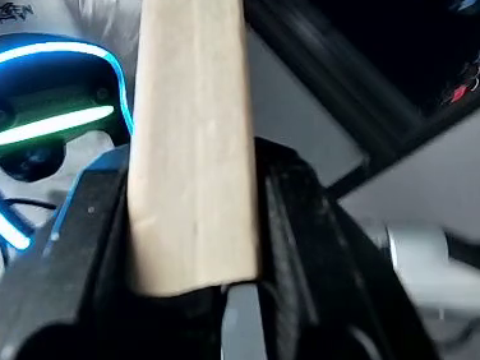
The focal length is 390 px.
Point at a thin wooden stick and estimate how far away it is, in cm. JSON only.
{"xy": [192, 188], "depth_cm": 7.0}
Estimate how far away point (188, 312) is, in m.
0.064
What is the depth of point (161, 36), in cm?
8.5
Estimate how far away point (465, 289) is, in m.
0.270
